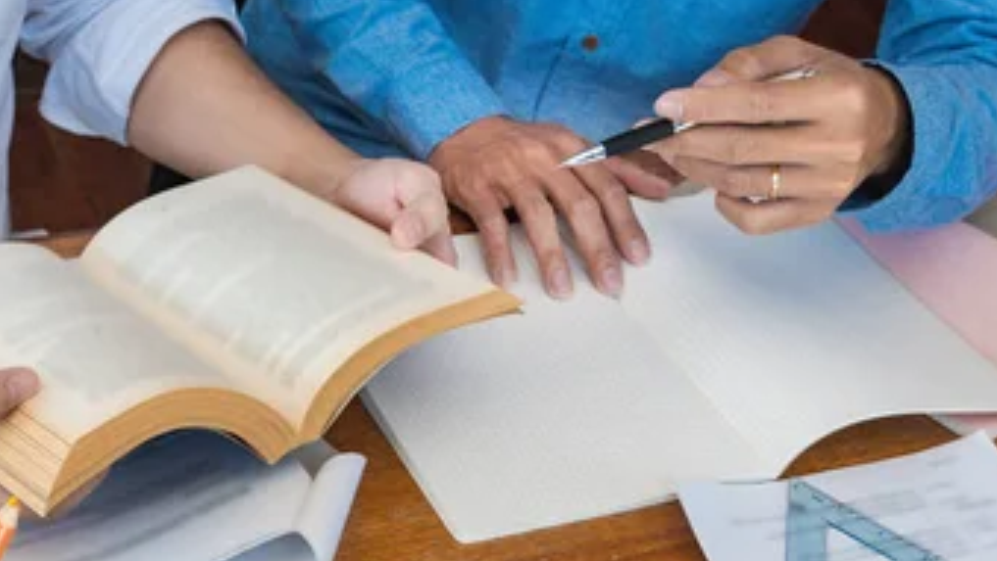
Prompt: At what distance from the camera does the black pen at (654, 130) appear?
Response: Somewhere near 4.0 feet.

